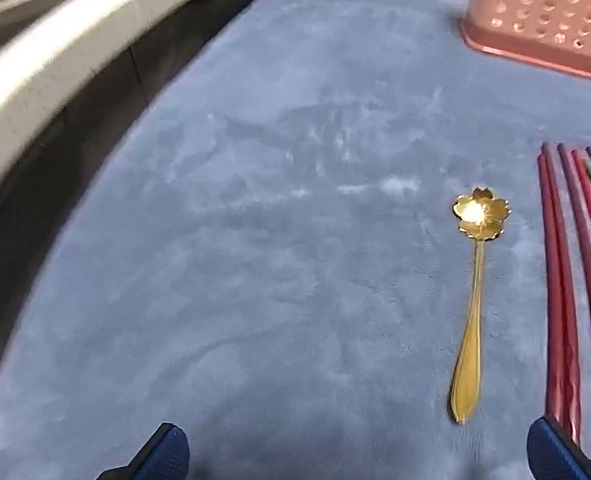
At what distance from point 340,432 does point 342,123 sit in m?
0.184

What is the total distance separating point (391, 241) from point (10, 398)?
21.5cm

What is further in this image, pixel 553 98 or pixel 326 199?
pixel 553 98

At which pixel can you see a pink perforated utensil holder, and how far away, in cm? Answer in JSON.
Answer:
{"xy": [565, 1], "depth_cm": 24.6}

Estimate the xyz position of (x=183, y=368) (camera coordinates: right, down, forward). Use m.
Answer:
(-0.050, 0.054, 0.172)

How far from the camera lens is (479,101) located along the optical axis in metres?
0.266

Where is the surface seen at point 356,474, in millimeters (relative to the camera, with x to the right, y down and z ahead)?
(21, 88, 138)

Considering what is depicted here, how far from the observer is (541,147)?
23.4cm

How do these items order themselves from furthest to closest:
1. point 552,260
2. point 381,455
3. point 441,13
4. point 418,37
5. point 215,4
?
point 215,4 > point 441,13 > point 418,37 > point 552,260 > point 381,455

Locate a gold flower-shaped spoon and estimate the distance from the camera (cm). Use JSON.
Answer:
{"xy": [473, 294], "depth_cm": 17.8}

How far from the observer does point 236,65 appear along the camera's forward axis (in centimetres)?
31.6

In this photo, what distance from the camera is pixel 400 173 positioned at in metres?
0.226

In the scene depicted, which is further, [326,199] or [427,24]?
[427,24]

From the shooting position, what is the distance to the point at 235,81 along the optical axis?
11.82 inches

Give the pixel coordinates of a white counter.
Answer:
(13,83)

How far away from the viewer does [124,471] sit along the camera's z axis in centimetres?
8.2

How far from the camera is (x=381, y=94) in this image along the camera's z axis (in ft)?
0.902

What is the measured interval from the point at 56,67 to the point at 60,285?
165 mm

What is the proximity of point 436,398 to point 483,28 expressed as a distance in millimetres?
305

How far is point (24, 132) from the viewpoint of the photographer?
0.240 m
